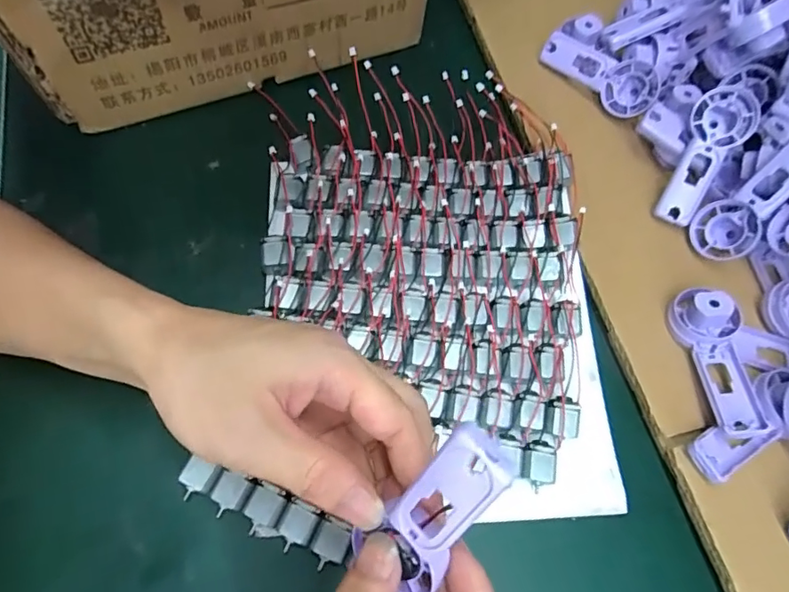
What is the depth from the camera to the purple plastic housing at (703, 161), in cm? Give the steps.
Opposite edges: (746, 88), (654, 215)
True span across the line of sight ~ 10.7 cm
Span in the image = sqrt((746 - 654)**2 + (215 - 88)**2) = 157 px
Focal length ~ 520 px
Depth = focal length * true span / span in the image = 520 * 10.7 / 157 = 35.4 cm
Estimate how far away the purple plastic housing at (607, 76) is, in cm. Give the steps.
Opposite edges: (539, 57), (656, 99)
True span across the line of sight ~ 9.6 cm
Span in the image = sqrt((656 - 539)**2 + (99 - 57)**2) = 124 px
Depth = focal length * true span / span in the image = 520 * 9.6 / 124 = 40.3 cm
